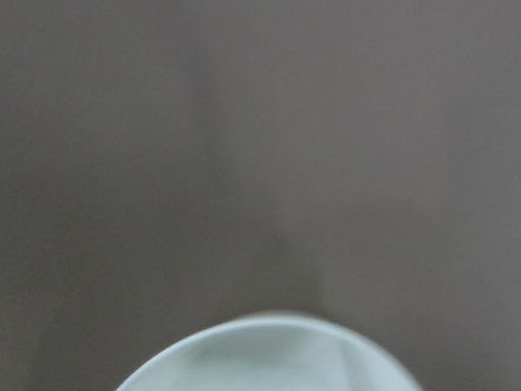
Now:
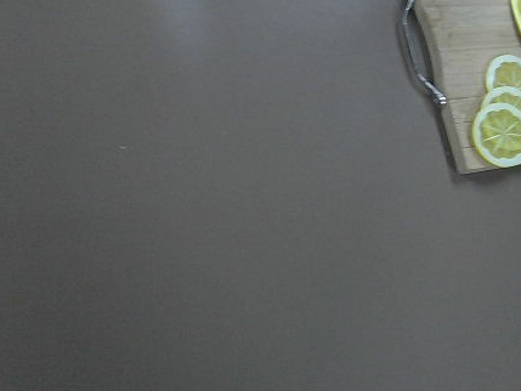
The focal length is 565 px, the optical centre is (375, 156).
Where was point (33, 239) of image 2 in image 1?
out of view
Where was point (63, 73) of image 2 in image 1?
out of view
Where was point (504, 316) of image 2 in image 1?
out of view
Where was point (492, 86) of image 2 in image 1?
out of view
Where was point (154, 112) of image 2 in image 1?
out of view
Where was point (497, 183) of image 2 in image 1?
out of view
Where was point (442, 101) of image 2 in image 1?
out of view
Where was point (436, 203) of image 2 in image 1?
out of view
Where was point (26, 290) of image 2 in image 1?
out of view
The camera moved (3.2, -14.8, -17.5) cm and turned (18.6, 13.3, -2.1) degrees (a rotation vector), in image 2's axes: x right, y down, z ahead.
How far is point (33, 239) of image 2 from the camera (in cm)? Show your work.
Match in image 1: out of view, so can't triangulate
Depth by eye ≈ 36.4 cm
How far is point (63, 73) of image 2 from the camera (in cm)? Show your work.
Match in image 1: out of view, so can't triangulate
Depth by eye ≈ 39.7 cm
